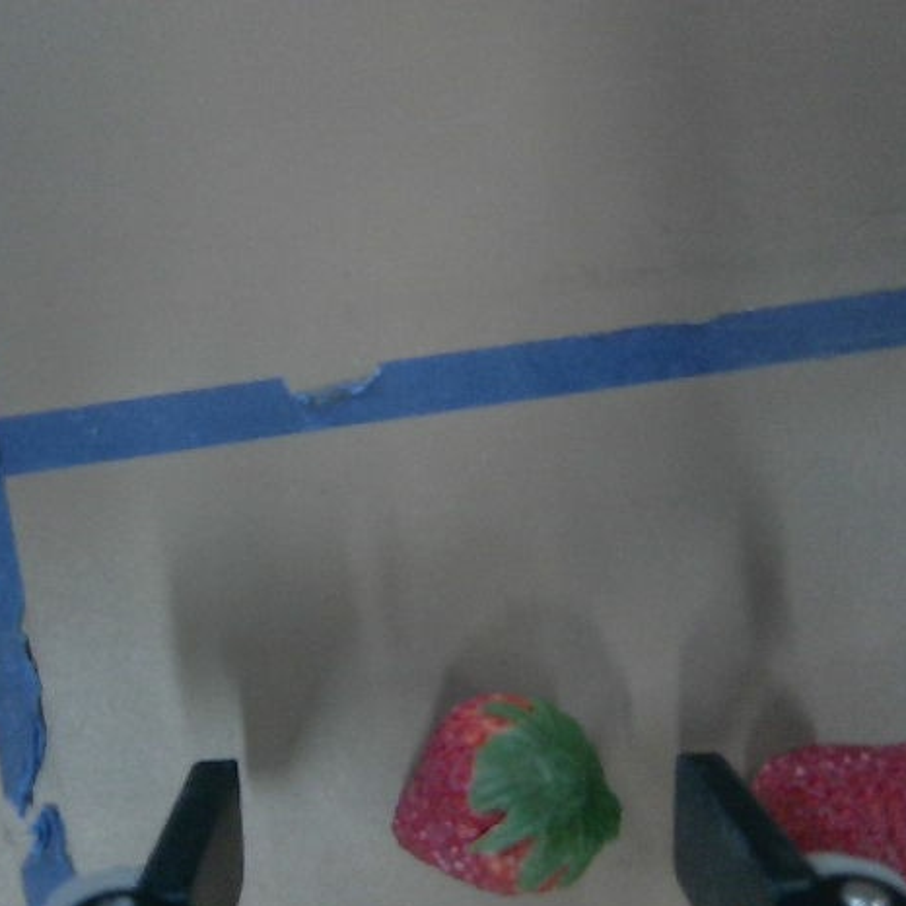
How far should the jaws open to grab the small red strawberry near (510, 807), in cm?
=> roughly 3.1 cm
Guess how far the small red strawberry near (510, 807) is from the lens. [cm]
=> roughly 13.8 cm
